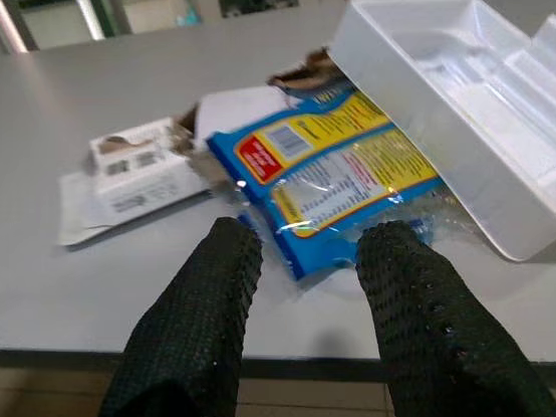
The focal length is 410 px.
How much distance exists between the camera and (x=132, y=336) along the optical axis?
0.065 meters

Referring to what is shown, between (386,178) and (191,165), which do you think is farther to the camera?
(191,165)

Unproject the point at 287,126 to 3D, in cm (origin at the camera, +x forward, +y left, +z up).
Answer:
(22.6, -0.5, 4.6)

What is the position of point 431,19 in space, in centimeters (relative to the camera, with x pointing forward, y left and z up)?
(24.0, -9.2, 11.3)

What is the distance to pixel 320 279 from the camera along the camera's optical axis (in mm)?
190

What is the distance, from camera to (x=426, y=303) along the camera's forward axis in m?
0.068

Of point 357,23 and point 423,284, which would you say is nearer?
point 423,284

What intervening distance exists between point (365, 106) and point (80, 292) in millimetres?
183

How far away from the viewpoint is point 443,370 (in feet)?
0.201

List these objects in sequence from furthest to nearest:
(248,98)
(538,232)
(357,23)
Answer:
(248,98), (357,23), (538,232)

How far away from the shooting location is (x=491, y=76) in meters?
0.232

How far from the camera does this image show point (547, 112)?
21.1 cm

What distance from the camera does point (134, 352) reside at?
0.061 m

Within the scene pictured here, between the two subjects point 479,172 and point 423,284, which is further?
point 479,172

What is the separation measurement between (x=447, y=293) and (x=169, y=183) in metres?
0.207

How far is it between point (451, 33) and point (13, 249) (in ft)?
0.985

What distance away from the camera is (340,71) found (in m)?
0.269

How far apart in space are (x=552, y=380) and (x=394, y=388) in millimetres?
103

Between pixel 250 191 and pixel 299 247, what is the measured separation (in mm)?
41

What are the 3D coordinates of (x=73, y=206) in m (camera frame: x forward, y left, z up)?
(0.276, 0.138, 0.001)

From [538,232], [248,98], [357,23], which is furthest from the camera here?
[248,98]

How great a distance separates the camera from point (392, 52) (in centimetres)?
19.4

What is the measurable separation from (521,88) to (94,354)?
10.02 inches
